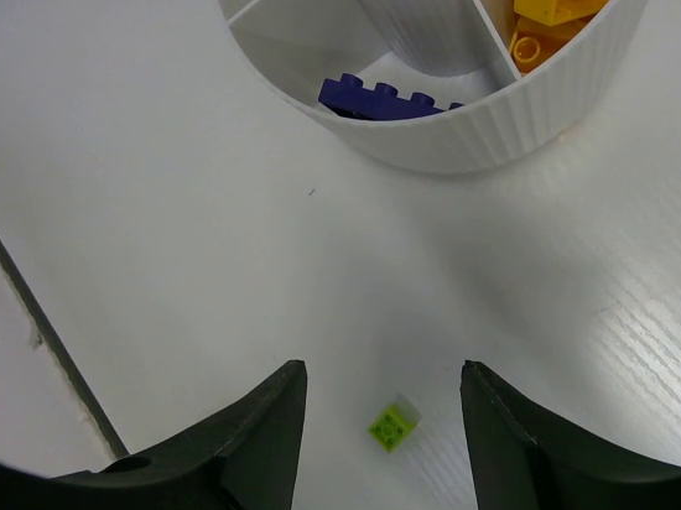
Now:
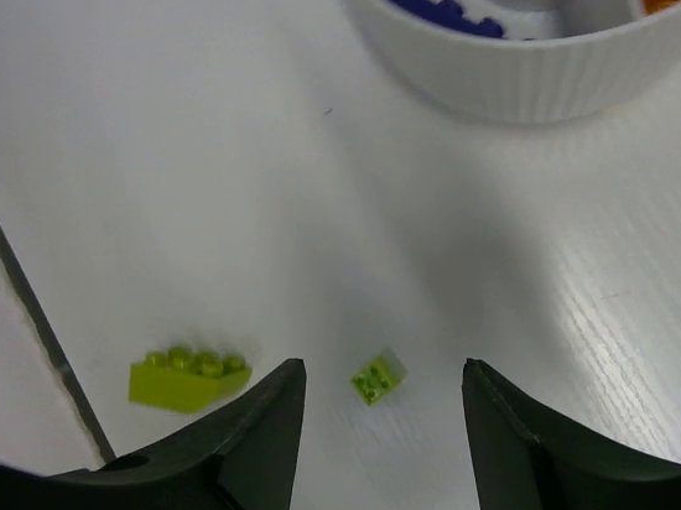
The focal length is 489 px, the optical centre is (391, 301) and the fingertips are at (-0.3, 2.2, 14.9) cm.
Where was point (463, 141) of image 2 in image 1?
[449, 195]
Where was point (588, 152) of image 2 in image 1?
[563, 174]
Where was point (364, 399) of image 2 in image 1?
[384, 447]
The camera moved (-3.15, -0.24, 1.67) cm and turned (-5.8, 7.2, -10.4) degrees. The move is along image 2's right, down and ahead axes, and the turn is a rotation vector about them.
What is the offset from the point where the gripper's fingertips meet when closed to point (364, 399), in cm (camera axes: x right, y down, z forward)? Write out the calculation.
Same point in image 1: (384, 447)
Lens distortion: small
Corrected for the turn = (384, 447) rotated by (5.8, -7.2, 10.4) degrees = (302, 387)
Shift in x = 302 − 364 = -62 px
Pixels from centre = 302 − 391 = -89 px
Depth = (focal length × move right − pixels from centre × move ahead) / shift = (489 × (-3.15) − (-89) × 1.67) / (-62) = (-1540.35 − (-148.63)) / (-62) = -1391.72 / (-62) = 22.4 cm
Right of the camera = (x − centre x) × depth / focal length = (364 − 391) × 22.4 / 489 = -1.2 cm
Down from the camera = (y − centre y) × depth / focal length = (399 − 301) × 22.4 / 489 = 4.5 cm
Offset = (right, down, depth) − fingertips = (-1.2, 4.5, 22.4) − (-0.3, 2.2, 14.9) = (-0.9, 2.3, 7.5) cm
Between the fingers? no
